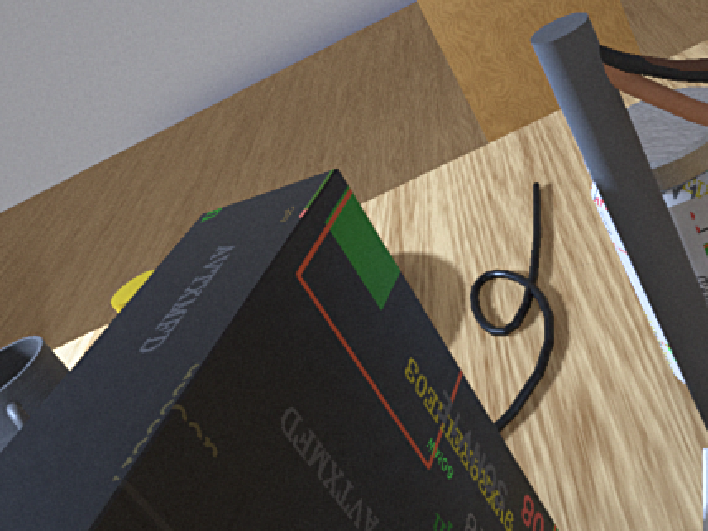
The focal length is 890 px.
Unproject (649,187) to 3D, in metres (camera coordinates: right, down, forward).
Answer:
(0.089, -0.024, 0.260)

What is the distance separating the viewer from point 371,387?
0.289 meters

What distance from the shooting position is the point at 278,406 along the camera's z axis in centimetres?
25.0

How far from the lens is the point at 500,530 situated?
33.8cm

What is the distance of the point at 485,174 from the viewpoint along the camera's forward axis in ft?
2.518

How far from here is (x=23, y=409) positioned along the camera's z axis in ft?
2.184

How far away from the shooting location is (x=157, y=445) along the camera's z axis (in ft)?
0.699

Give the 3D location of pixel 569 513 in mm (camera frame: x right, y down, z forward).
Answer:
(101, 116, 408)

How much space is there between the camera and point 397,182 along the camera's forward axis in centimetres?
272.2

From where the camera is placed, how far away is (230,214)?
0.319 m

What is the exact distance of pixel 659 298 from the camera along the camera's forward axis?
0.914 ft
